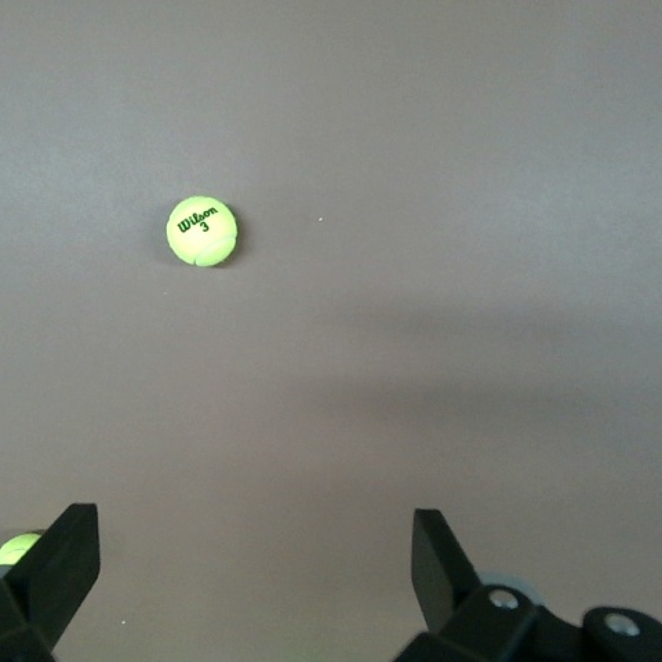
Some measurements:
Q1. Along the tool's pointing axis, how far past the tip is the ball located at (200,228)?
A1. ~35.5 cm.

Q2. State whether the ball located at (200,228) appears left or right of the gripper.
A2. Left.

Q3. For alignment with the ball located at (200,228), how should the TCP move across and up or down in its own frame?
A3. 7.5 cm left, then 13.5 cm up.

